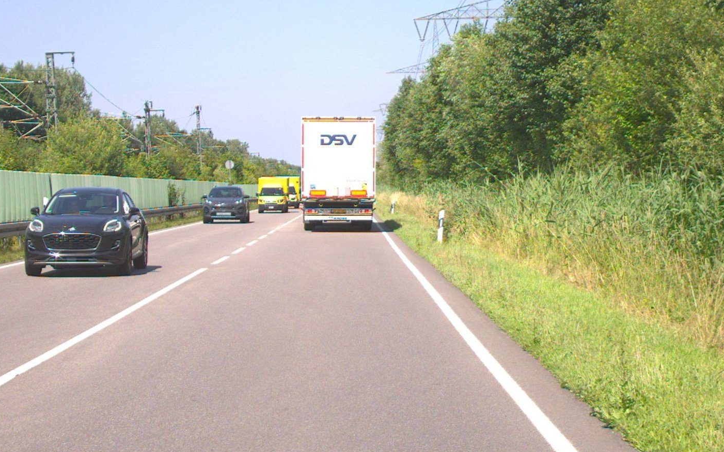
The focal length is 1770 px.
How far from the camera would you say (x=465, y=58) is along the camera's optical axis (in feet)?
244

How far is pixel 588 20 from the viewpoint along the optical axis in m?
48.9

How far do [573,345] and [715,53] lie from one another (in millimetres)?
17731

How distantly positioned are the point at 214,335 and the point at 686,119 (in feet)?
59.4

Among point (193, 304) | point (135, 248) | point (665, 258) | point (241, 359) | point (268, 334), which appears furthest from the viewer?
point (135, 248)

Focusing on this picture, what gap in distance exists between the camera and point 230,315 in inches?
825

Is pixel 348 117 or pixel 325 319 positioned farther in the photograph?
pixel 348 117

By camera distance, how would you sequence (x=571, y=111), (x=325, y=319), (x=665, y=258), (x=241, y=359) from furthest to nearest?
(x=571, y=111) > (x=665, y=258) > (x=325, y=319) > (x=241, y=359)

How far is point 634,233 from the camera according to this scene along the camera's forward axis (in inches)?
1025

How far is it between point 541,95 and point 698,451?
131 ft

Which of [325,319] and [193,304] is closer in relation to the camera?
[325,319]

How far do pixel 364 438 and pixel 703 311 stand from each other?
11.6 metres

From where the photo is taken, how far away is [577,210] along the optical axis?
28.8m

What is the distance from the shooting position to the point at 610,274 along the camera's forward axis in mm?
26605

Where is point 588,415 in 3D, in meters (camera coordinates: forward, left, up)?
(11.96, -1.53, -1.27)

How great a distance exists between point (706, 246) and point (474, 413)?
1434cm

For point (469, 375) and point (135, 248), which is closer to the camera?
point (469, 375)

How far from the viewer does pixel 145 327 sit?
19.1 metres

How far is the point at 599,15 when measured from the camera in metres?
50.2

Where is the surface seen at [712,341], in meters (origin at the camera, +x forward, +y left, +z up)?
(17.92, -3.55, -1.17)

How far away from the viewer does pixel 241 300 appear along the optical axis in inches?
935

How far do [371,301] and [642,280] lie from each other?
3725mm

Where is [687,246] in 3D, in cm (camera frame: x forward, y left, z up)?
(2625, -482, -30)
